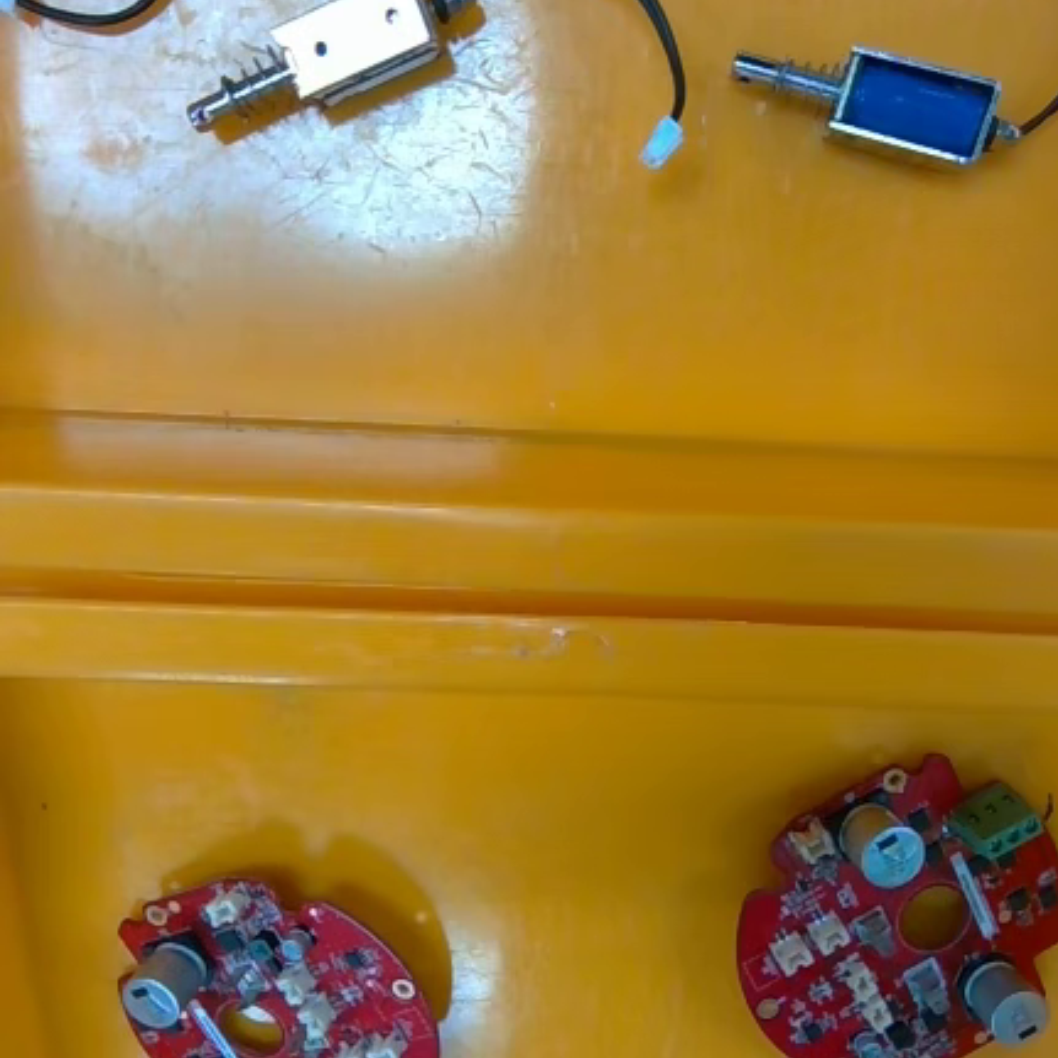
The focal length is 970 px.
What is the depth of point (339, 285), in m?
0.214
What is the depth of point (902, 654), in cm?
17.2
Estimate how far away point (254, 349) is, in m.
0.218
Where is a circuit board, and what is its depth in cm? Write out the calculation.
Location: (828, 963)
Endpoints: (771, 1040), (1027, 807)
Apparent size = sqrt((1027 - 771)^2 + (1040 - 807)^2) = 346 px
Actual size: about 9.0 cm
Distance = focal length * actual size / apparent size = 970 * 9.0 / 346 = 25.2 cm
